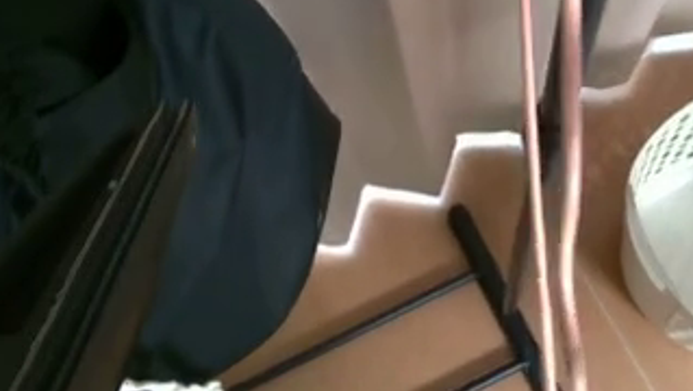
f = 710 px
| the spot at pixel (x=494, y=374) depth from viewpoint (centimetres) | 109.5 |
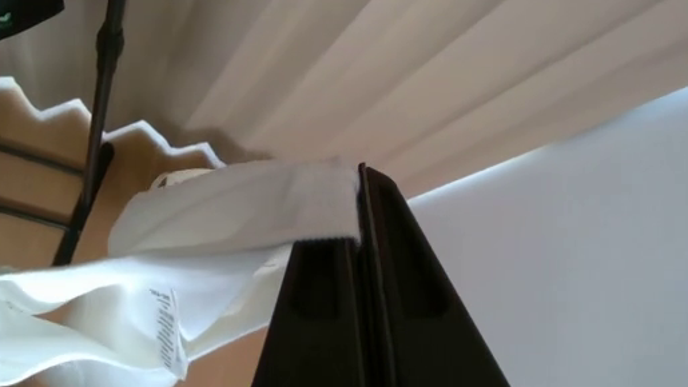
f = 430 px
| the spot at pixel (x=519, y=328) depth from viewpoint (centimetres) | 101.9 |
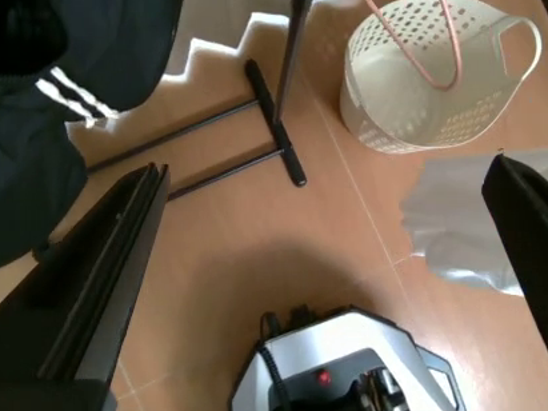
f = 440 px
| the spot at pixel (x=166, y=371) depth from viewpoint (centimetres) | 122.1 |
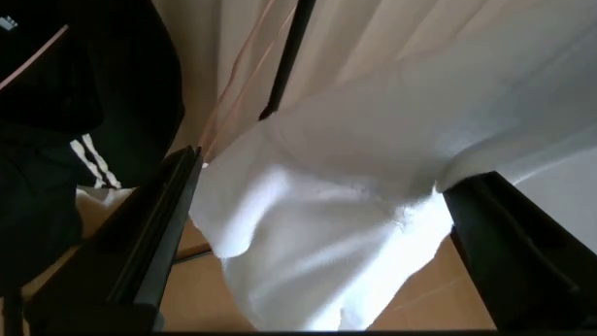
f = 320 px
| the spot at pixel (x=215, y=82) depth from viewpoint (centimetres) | 80.3 |
